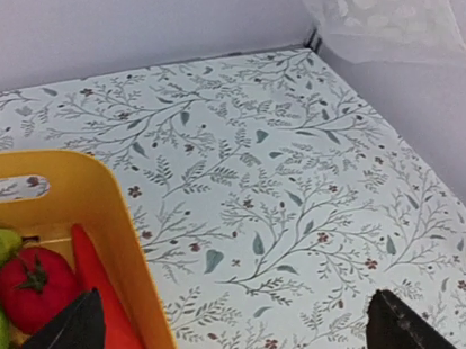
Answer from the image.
To move the red tomato at <37, 284> toward the middle of the image, do I slide it left or right?
[A] left [B] right
Answer: B
After turning this image 90 degrees to the right, is the red tomato at <37, 284> in the top or bottom half?
[A] top [B] bottom
Answer: A
